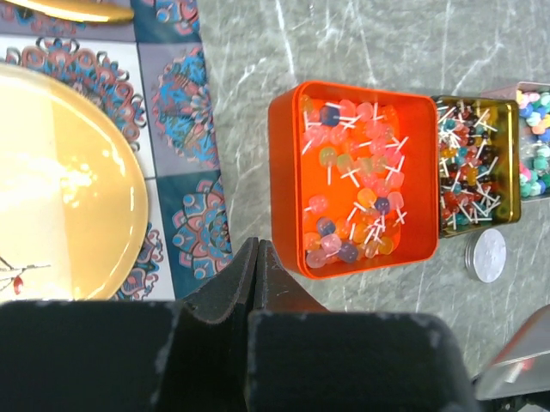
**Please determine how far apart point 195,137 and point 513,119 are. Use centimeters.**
43.9 centimeters

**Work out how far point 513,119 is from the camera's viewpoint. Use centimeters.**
46.4 centimeters

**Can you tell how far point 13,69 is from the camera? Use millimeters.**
239 millimeters

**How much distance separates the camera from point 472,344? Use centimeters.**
51.7 centimeters

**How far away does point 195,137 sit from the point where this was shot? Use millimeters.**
306 millimeters

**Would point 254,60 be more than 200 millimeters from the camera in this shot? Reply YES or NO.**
YES

